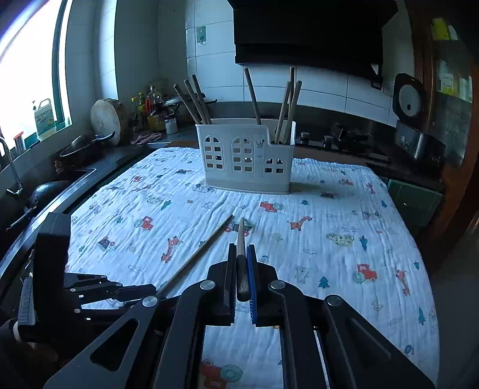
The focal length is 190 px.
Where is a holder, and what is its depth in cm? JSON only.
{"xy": [245, 156], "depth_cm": 34.3}
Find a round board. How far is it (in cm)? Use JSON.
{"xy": [106, 120], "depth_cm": 72.8}
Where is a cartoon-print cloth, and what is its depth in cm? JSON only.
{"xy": [329, 269], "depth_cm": 22.3}
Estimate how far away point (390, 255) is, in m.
0.221
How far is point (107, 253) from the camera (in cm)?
24.9
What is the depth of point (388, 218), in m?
0.298
